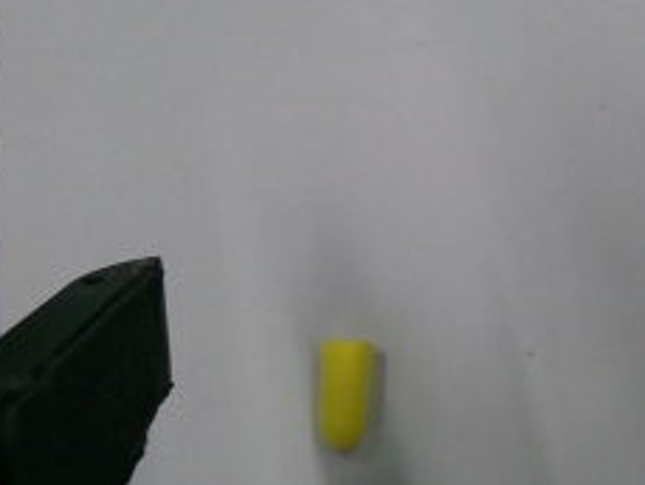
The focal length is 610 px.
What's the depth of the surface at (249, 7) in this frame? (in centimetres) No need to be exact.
approx. 19 cm
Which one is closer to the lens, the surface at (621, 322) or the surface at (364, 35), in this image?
the surface at (621, 322)
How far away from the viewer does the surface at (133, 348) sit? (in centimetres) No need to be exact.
approx. 9 cm
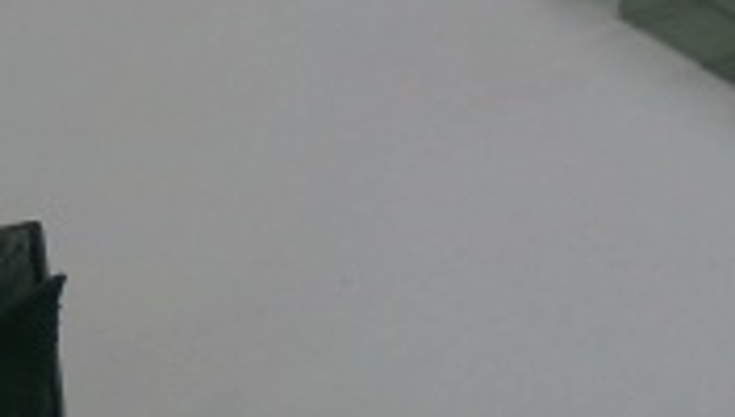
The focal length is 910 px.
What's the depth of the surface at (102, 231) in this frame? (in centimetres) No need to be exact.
approx. 25 cm
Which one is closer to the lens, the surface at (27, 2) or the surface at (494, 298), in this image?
the surface at (494, 298)
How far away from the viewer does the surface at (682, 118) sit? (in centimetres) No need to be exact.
approx. 31 cm
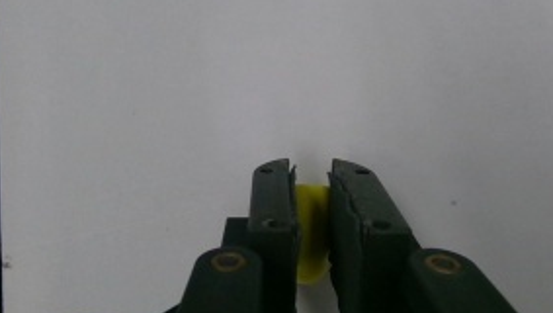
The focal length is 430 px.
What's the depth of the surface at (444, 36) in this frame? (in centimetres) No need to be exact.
approx. 13 cm
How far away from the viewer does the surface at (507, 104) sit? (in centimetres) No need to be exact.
approx. 12 cm
